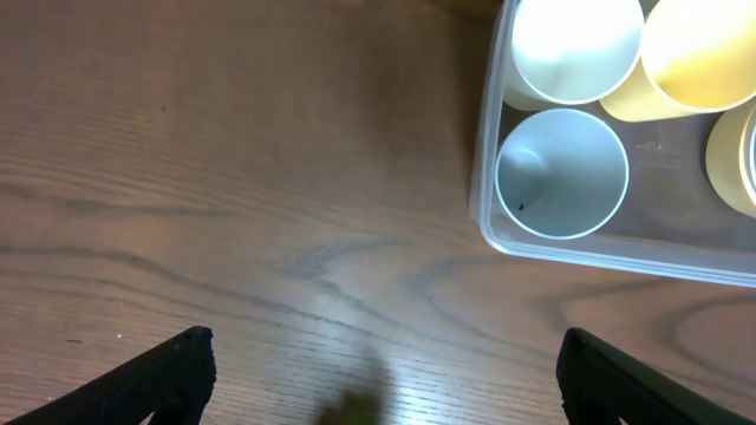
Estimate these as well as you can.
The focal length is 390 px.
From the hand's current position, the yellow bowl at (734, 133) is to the right.
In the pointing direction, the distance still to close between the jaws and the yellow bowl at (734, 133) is 0.20 m.
